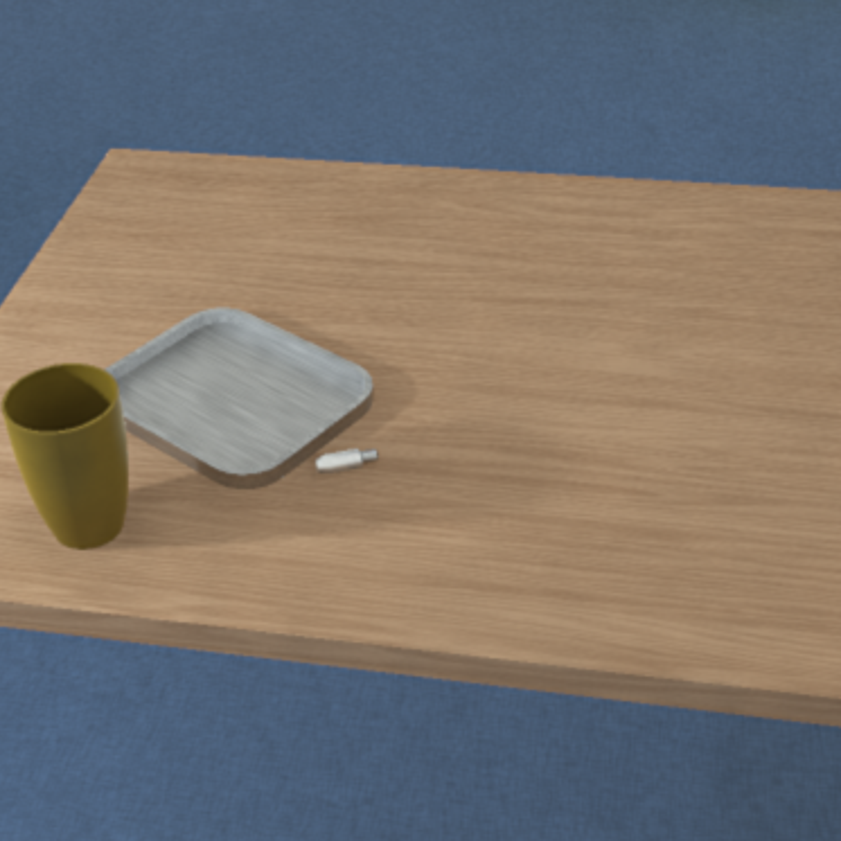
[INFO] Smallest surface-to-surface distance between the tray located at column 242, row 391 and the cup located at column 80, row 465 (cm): 5.9 cm
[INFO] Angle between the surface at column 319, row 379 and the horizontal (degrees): 1 deg
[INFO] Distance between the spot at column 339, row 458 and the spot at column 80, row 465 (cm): 19.9 cm
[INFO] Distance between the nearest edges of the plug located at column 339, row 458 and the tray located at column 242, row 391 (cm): 1.3 cm
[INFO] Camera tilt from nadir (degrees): 51 deg
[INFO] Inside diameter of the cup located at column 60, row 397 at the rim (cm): 7.2 cm
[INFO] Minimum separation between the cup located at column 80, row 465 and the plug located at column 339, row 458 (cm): 13.7 cm
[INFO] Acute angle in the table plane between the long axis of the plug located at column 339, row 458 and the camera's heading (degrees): 74 deg
